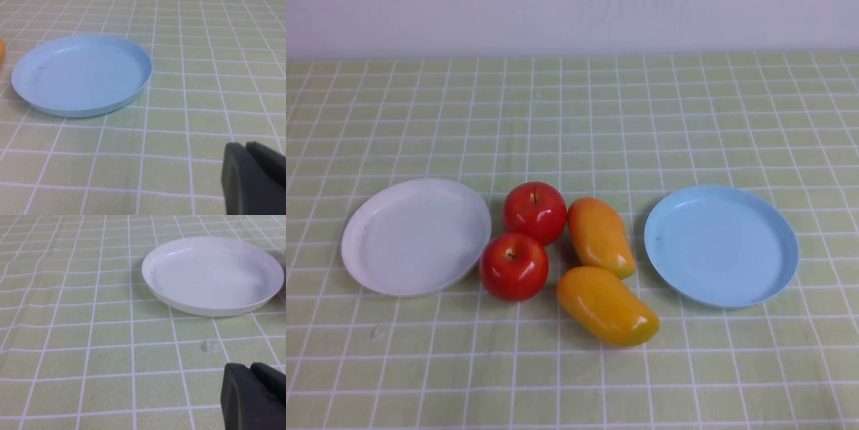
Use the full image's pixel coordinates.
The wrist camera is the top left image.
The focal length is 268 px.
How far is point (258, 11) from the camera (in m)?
0.55
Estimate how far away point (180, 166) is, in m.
0.27
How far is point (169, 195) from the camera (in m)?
0.25
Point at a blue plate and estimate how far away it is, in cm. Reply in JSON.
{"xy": [83, 74], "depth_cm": 37.8}
